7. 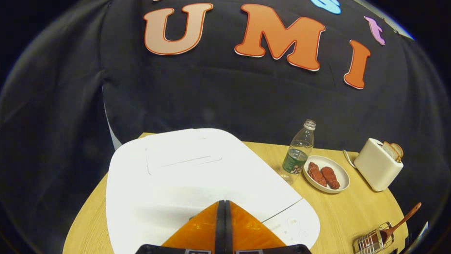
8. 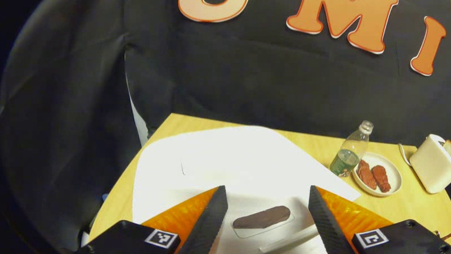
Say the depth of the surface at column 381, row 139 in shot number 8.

589 mm

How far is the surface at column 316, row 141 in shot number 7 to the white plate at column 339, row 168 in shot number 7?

260 mm

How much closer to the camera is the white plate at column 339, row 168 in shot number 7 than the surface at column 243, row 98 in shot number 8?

223 mm

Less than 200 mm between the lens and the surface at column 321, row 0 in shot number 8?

nope

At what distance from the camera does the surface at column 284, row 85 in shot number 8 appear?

591 mm

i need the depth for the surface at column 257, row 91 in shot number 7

616 mm

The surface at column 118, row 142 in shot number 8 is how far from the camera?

836 mm

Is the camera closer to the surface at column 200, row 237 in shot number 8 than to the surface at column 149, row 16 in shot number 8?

yep

